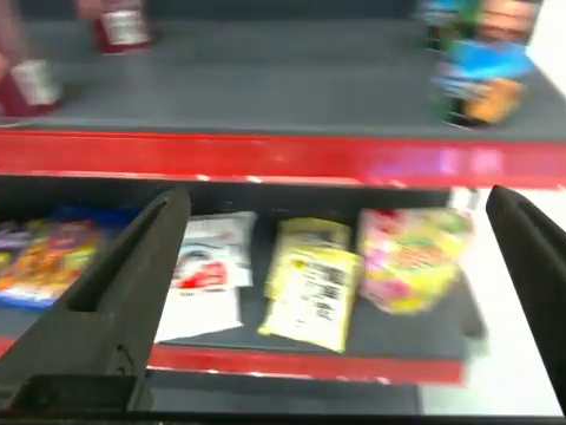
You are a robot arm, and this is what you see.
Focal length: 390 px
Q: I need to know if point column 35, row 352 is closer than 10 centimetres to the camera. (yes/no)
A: yes
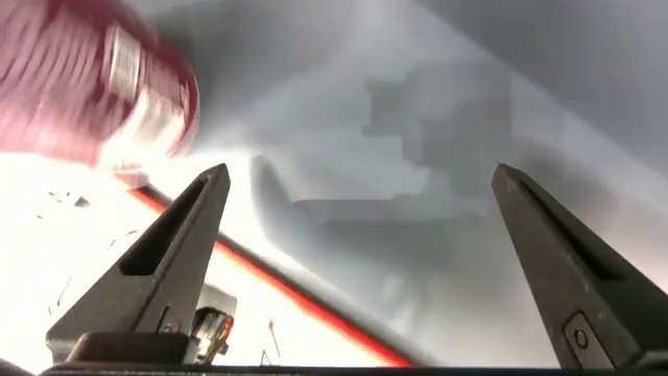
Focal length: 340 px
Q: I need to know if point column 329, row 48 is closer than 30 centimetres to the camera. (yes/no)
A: yes
